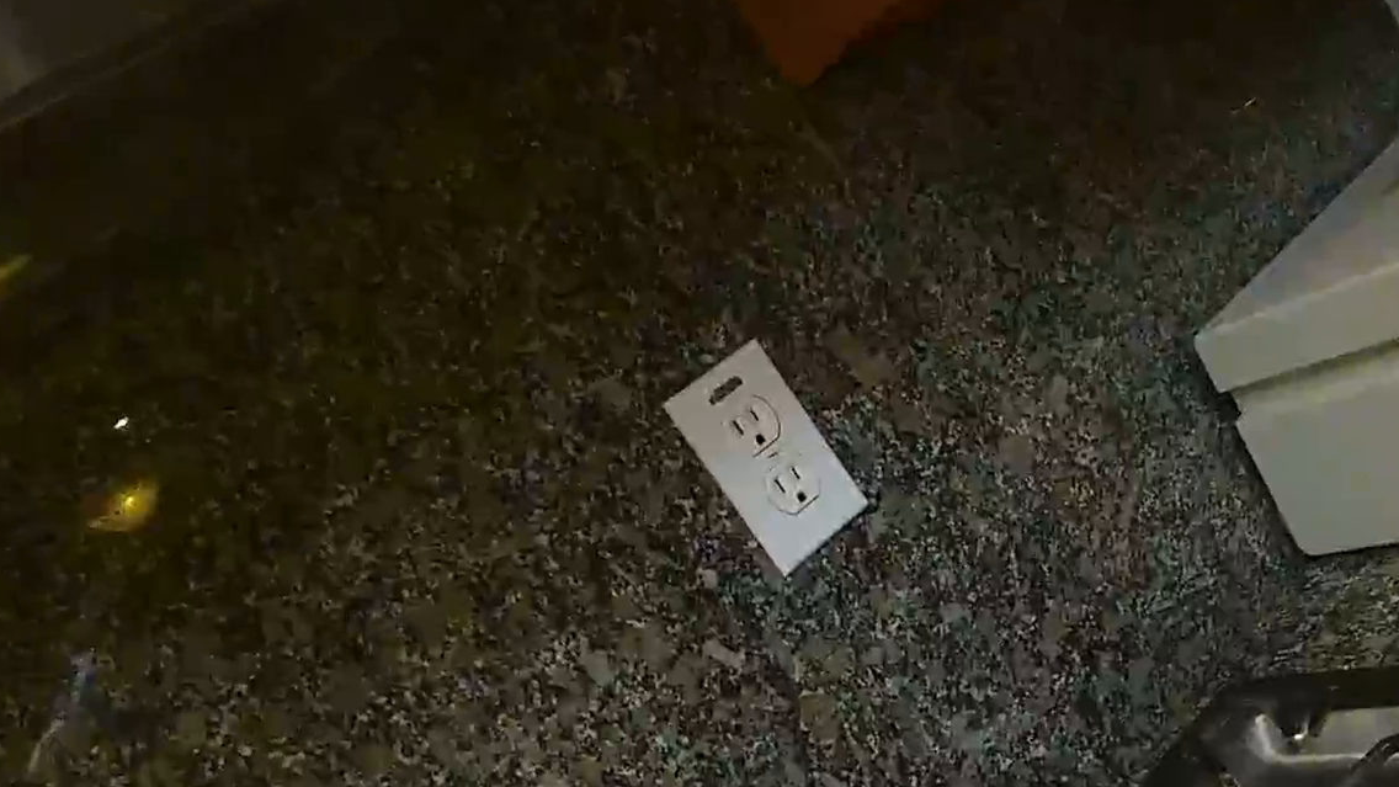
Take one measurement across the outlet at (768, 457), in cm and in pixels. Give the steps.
Actual span ≈ 11.1 cm
Edges: (708, 372), (826, 539)
Apparent span = sqrt((826 - 708)^2 + (539 - 372)^2) = 204 px
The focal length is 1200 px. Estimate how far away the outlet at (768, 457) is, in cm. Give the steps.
Distance = focal length * actual span / apparent span = 1200 * 11.1 / 204 = 65.3 cm
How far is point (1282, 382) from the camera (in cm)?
77.1
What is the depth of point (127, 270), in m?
0.503
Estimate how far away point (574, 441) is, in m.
0.598
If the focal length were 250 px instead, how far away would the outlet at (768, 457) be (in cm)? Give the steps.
Distance = focal length * actual span / apparent span = 250 * 11.1 / 204 = 13.6 cm
